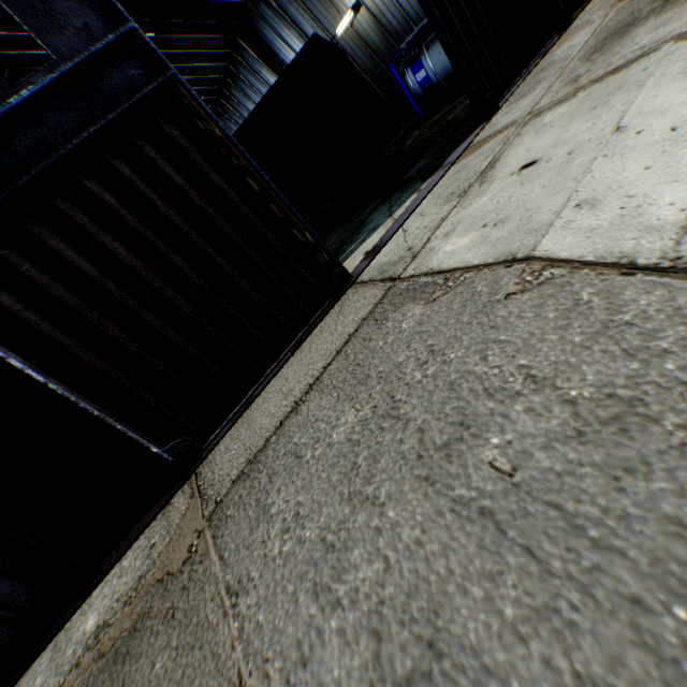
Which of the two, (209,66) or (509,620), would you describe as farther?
(209,66)

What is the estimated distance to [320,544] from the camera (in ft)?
9.24

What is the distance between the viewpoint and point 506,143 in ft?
21.4

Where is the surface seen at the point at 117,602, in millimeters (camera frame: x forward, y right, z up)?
(4398, -2893, -3319)

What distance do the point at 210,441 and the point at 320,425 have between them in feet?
9.12

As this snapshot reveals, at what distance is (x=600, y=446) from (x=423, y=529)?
1287 mm

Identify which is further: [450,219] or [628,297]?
[450,219]

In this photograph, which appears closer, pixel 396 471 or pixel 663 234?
pixel 396 471

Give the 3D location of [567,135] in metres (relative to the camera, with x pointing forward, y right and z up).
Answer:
(4.97, 3.24, 3.00)

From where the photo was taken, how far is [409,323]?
14.1 feet

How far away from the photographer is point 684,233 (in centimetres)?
293

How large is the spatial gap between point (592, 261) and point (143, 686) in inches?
220

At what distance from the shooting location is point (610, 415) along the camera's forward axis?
2.27 m

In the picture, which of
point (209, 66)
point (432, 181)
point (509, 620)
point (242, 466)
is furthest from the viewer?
point (209, 66)

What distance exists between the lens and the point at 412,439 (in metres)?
2.94

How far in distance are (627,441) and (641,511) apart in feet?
1.35

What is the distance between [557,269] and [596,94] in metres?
4.09

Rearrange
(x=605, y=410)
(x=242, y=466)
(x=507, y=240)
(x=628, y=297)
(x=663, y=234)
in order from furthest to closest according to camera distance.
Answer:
1. (x=242, y=466)
2. (x=507, y=240)
3. (x=663, y=234)
4. (x=628, y=297)
5. (x=605, y=410)

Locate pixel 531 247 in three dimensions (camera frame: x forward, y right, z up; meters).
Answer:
(3.68, 2.02, 1.03)

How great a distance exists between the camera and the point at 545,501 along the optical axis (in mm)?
2158

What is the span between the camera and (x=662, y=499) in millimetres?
1883

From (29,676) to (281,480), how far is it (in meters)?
4.68

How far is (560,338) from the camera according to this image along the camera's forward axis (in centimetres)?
287
